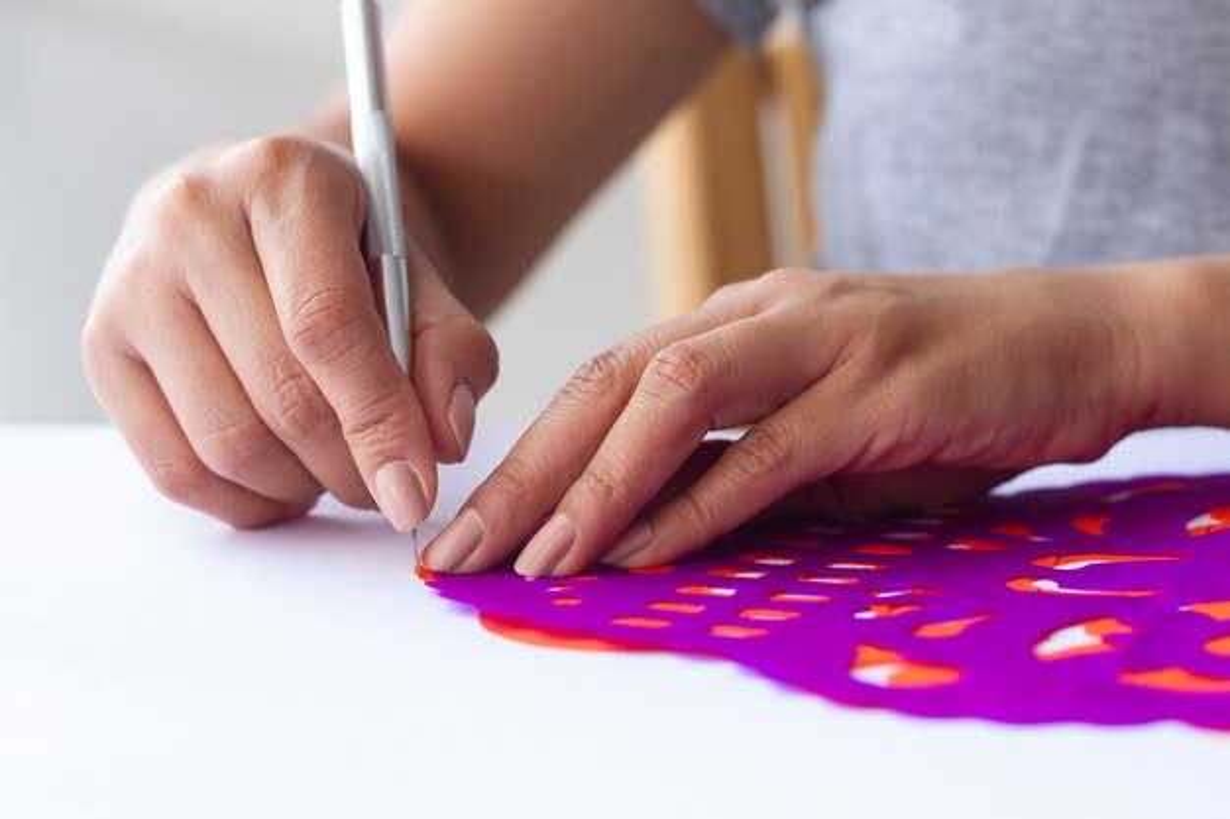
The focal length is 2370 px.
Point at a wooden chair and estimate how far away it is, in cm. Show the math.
Position in the image: (735, 171)
Edge pixels: (676, 313), (790, 18)
Size in the image = √((790 - 676)² + (313 - 18)²) = 316 px
Real size ≈ 11.0 cm
Distance = focal length × real size / size in the image = 2370 × 11.0 / 316 = 82.5 cm
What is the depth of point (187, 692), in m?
0.31
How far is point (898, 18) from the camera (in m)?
0.61
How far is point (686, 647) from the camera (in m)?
0.32
